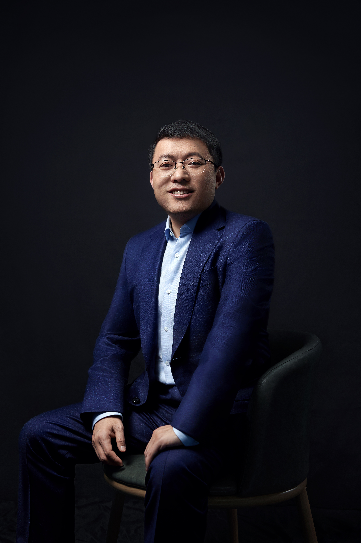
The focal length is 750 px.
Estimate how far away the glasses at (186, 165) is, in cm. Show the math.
Endpoints: (152, 168), (214, 163)
True span ≈ 15.3 cm
Span in the image = √((214 − 152)² + (168 − 163)²) = 62 px
Distance from the camera = focal length × true span ÷ span in the image = 750 × 15.3 ÷ 62 = 185.1 cm
